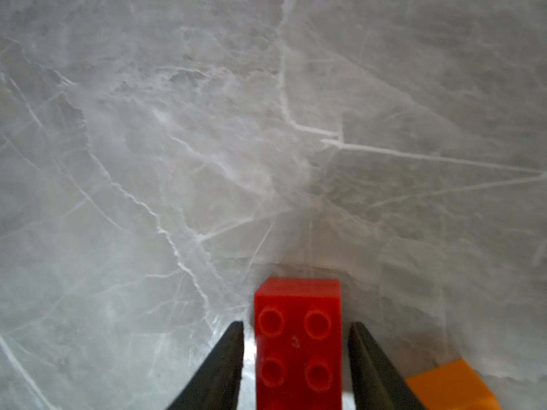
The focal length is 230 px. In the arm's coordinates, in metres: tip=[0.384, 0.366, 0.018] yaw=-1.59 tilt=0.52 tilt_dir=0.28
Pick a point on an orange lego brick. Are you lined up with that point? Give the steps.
Orange lego brick: pixel (449, 387)
Going straight down, the gripper lands at: (297, 335)
Offset right in the picture ≈ 0.057 m
Offset up in the picture ≈ -0.012 m
Picture right, in the arm's axes = (cos(yaw), sin(yaw)) = (cos(-1.59), sin(-1.59)) = (-0.019, -1.000)
Picture up, in the arm's axes = (-sin(yaw), cos(yaw)) = (1.000, -0.019)
Move = offset right × picture right + offset up × picture up = 0.057 × (-0.019, -1.000) + (-0.012) × (1.000, -0.019) = (-0.013, -0.057) m
New position = tip + move = (0.384, 0.366) + (-0.013, -0.057) = (0.371, 0.309) m
Distance to move = √((-0.013)² + (-0.057)²) = 0.058 m
Lined up (within 0.02 m)? 0.058 ≥ 0.02, so no
